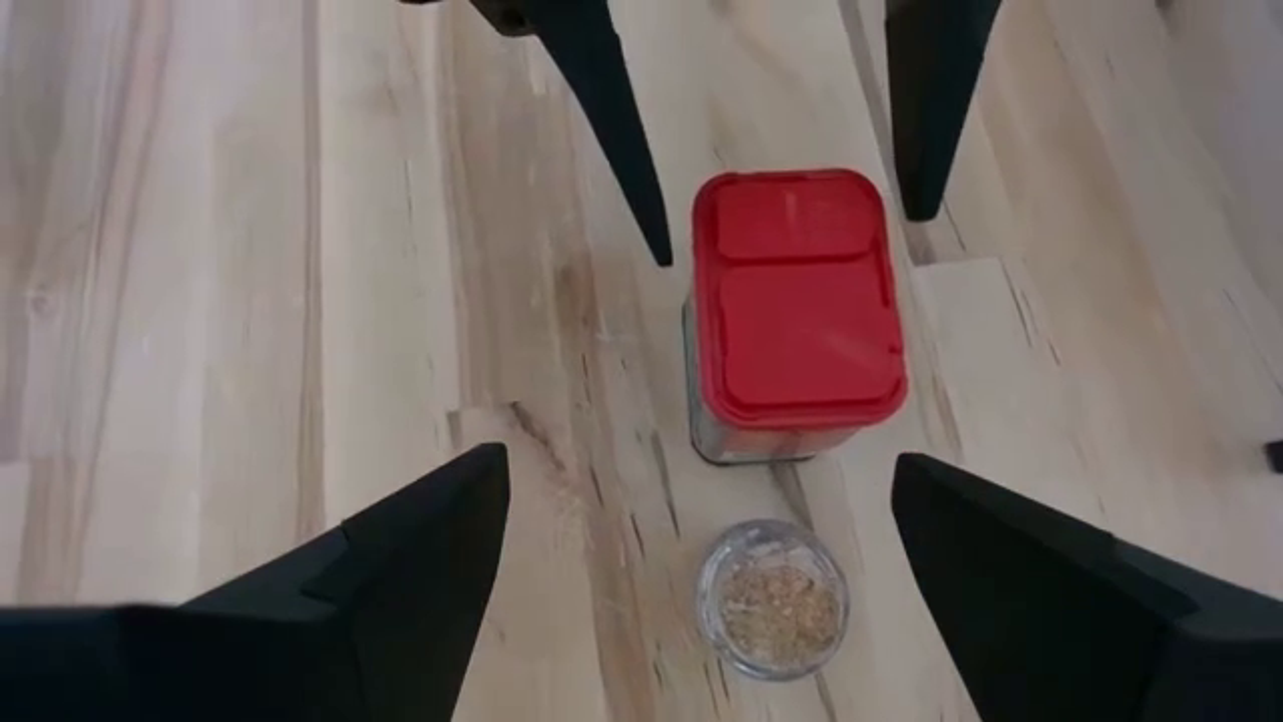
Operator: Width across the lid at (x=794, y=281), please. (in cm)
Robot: Maybe 4.7 centimetres.
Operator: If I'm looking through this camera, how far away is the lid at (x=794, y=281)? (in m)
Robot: Its depth is about 0.156 metres.
